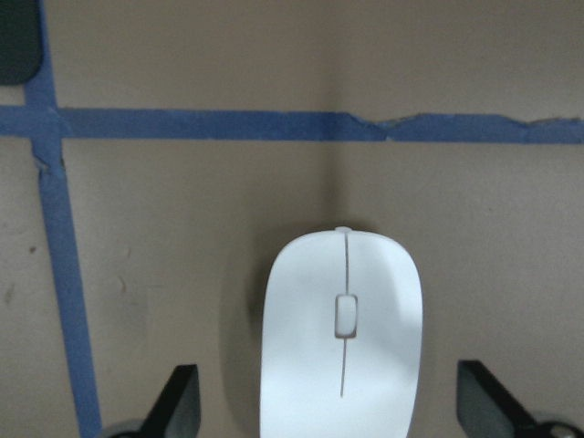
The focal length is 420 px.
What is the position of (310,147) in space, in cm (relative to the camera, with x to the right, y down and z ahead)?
(0.6, -2.5, 14.9)

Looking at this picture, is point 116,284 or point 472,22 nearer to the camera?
point 472,22

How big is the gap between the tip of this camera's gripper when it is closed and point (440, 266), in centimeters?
6.0

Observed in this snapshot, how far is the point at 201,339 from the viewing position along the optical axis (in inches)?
6.73

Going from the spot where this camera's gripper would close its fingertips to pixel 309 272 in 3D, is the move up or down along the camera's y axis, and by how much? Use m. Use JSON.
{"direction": "up", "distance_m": 0.039}

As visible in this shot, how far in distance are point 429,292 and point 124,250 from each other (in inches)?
4.68

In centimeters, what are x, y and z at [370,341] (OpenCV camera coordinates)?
(2.7, 4.3, 14.9)

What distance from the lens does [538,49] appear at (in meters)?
0.143

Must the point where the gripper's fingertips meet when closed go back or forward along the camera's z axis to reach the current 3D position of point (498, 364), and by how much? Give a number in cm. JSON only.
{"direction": "forward", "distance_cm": 2.3}

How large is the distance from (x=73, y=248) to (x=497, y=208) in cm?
15.9

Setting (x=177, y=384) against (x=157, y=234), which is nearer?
(x=177, y=384)

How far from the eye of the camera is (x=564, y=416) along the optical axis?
195 mm

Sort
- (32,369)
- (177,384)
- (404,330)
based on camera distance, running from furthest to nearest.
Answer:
(32,369) → (404,330) → (177,384)

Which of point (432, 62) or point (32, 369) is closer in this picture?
point (432, 62)

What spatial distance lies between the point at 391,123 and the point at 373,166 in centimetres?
1.6

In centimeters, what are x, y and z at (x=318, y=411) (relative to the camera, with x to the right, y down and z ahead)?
(0.9, 7.1, 15.6)

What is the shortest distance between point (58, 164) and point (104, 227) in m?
0.026

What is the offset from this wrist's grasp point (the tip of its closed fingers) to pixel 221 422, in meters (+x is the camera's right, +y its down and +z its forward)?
(-0.043, 0.031, 0.024)

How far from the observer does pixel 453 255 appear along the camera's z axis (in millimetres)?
166

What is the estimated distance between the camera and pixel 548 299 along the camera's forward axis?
0.572 ft

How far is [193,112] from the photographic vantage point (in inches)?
5.65

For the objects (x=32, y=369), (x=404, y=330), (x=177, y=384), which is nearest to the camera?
(x=177, y=384)

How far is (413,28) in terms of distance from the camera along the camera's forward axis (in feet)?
0.457

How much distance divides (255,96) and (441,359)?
0.431ft

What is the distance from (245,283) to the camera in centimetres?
16.4

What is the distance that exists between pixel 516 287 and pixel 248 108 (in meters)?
0.127

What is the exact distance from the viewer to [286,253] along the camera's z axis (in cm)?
14.6
